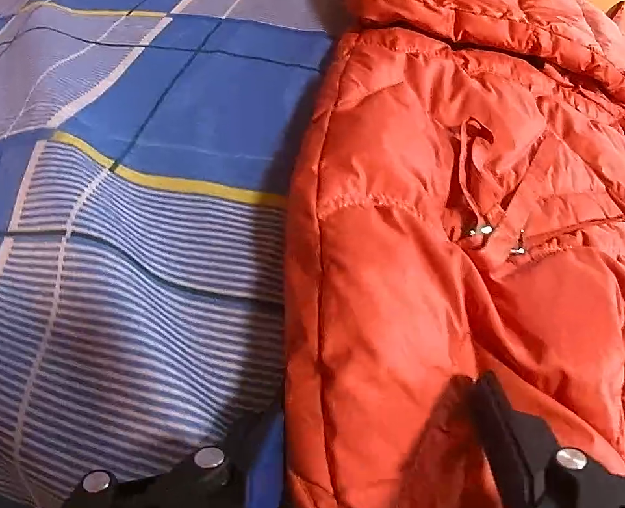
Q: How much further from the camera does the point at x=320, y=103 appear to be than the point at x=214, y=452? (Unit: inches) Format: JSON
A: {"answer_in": 4.0}
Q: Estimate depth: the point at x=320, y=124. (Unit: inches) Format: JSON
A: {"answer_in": 6.5}
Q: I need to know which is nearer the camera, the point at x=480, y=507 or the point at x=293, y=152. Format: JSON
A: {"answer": "point at x=480, y=507"}
